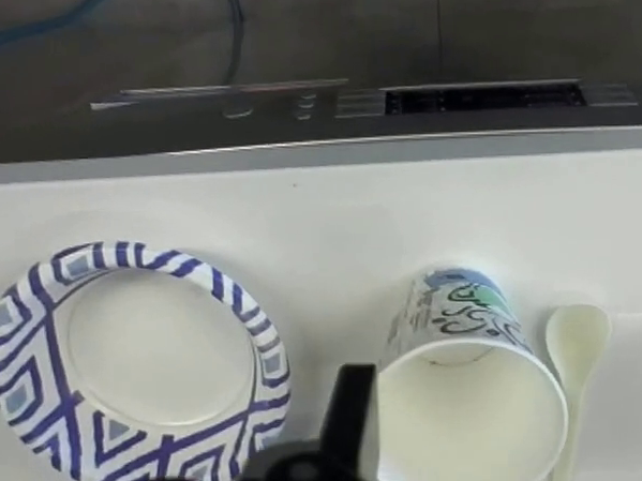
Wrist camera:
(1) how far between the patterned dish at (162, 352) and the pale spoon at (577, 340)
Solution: Somewhere around 23.0 centimeters.
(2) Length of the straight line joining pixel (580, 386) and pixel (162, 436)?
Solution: I'd say 24.1 centimeters.
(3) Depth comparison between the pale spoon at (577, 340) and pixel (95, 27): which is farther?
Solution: Pixel (95, 27) is farther.
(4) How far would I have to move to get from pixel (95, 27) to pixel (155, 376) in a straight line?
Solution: About 96.1 centimeters apart.
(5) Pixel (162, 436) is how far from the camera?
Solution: It's roughly 46.2 centimeters from the lens.
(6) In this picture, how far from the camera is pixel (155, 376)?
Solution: Roughly 45.5 centimeters from the viewpoint.
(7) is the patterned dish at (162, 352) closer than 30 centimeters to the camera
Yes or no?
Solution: No
